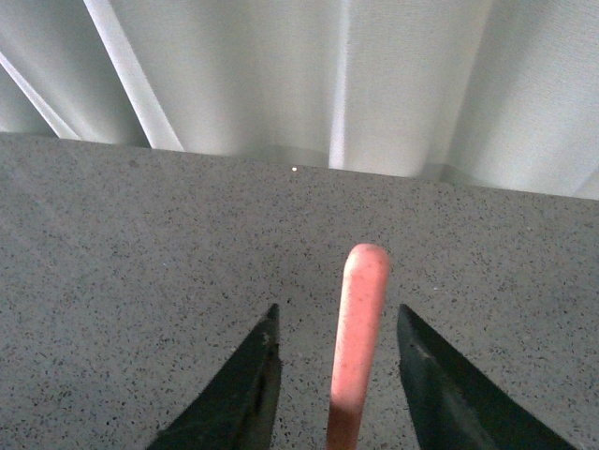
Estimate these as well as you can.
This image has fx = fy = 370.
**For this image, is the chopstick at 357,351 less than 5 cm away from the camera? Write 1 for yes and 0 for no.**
0

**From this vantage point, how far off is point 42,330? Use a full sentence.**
In this image, the depth of point 42,330 is roughly 28.6 cm.

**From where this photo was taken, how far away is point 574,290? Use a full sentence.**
The distance from the camera to point 574,290 comes out to 27.4 cm.

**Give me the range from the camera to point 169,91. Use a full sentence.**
The image puts point 169,91 at a depth of 33.2 cm.

